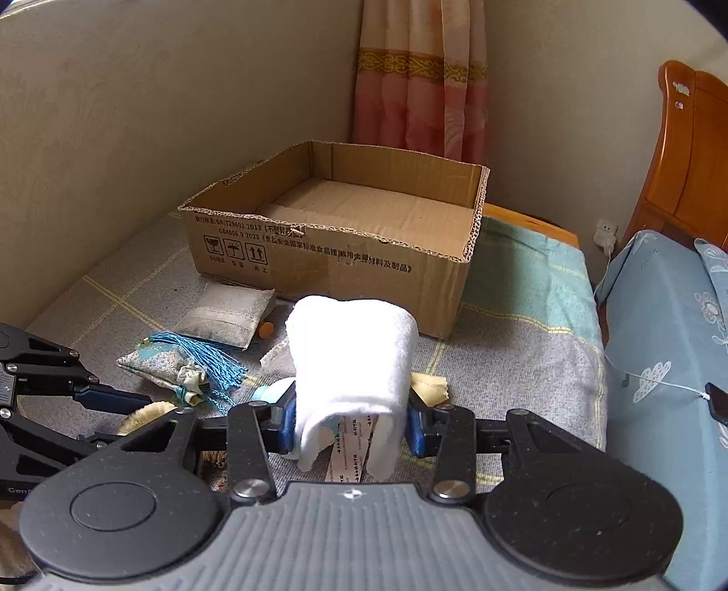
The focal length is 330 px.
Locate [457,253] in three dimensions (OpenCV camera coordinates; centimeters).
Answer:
(10.3, -5.7, 32.2)

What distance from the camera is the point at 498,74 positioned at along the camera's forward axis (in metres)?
0.868

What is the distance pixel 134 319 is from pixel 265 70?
50.6 centimetres

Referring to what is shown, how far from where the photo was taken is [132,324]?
277 millimetres

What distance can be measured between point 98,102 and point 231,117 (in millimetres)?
256

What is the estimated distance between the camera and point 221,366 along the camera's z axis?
24.0cm

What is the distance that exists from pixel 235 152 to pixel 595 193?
118.0 cm

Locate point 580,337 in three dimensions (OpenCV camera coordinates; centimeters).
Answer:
(21.4, 2.4, 26.7)

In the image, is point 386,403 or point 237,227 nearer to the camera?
point 386,403

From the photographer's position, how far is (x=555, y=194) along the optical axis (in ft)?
3.395

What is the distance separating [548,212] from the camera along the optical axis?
108.9 centimetres

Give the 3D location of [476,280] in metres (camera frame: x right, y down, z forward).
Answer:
(0.125, -0.032, 0.325)

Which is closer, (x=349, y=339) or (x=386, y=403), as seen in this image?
(x=386, y=403)

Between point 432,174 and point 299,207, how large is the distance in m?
0.179

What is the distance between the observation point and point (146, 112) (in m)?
0.342

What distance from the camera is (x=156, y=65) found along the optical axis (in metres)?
0.315

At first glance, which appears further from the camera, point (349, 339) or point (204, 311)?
point (204, 311)

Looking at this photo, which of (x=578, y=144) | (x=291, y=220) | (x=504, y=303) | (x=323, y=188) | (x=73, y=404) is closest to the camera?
(x=73, y=404)

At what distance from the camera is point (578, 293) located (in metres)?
0.319

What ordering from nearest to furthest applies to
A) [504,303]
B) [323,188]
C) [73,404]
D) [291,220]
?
[73,404] < [504,303] < [291,220] < [323,188]

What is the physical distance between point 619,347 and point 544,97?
0.837m

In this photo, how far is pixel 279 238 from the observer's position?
0.255m

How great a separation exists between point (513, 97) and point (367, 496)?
1.264 m
